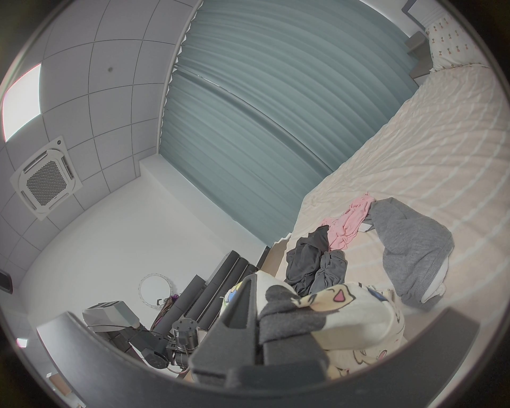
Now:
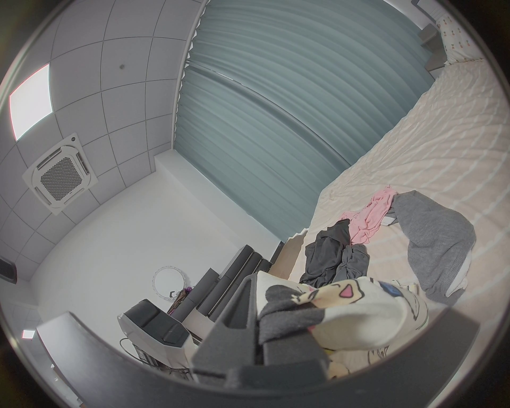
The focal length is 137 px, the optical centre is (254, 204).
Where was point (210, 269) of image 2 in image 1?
[196, 276]
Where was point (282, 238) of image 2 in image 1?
[268, 242]
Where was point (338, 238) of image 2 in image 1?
[316, 245]
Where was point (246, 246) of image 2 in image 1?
[232, 252]
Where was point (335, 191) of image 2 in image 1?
[317, 197]
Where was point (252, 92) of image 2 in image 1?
[237, 99]
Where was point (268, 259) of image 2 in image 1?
[255, 264]
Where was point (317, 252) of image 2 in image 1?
[296, 258]
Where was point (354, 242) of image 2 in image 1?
[332, 248]
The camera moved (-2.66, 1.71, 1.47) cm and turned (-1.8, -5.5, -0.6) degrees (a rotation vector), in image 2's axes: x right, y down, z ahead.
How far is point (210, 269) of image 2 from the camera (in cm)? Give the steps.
In image 1: (196, 276)
Lens distortion: too large to triangulate
Depth ≈ 170.9 cm
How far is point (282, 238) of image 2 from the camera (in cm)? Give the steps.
In image 1: (268, 242)
Lens distortion: small
Corrected for the turn = (268, 242) rotated by (1.8, 5.5, 0.6) degrees = (281, 238)
Parallax in x = 281 - 282 = -1 px, too small to triangulate
Depth ≈ 237.1 cm
